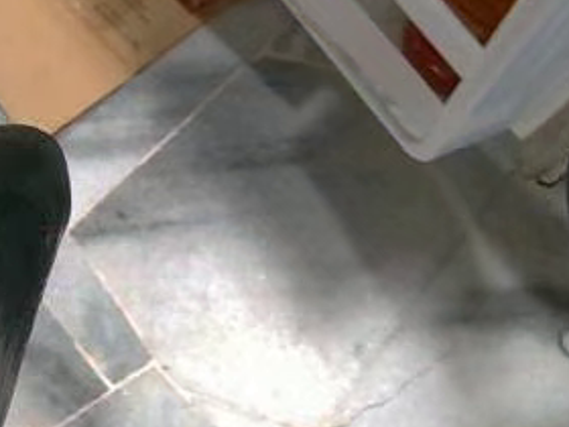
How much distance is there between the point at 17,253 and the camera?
8.0 cm

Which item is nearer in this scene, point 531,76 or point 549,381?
point 531,76

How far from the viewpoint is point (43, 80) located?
30.55 inches

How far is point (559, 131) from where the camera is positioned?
468 millimetres

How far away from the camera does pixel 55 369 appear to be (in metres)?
0.709

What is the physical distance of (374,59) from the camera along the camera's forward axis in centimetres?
43.9

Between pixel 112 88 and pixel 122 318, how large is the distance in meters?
0.217

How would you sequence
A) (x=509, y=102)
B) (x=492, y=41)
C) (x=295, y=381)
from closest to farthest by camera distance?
(x=492, y=41)
(x=509, y=102)
(x=295, y=381)

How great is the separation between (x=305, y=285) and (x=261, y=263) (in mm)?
44

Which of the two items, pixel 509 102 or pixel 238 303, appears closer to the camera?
pixel 509 102

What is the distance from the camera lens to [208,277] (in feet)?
2.421

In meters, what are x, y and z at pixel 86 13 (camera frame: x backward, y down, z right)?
(-0.797, -0.197, -0.197)

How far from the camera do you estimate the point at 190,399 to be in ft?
2.326

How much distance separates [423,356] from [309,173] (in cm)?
19.0

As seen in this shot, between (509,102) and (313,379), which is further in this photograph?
(313,379)

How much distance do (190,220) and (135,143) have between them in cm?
9.1

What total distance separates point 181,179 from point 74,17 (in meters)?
0.200

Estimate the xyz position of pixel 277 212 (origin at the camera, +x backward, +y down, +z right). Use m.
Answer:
(-0.760, -0.002, -0.007)

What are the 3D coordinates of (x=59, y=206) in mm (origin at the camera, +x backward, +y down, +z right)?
(-98, -1, -27)

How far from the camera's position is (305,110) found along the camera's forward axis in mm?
790

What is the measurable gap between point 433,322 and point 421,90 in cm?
35.9

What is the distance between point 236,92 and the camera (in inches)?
31.11

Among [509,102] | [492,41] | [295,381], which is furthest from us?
[295,381]
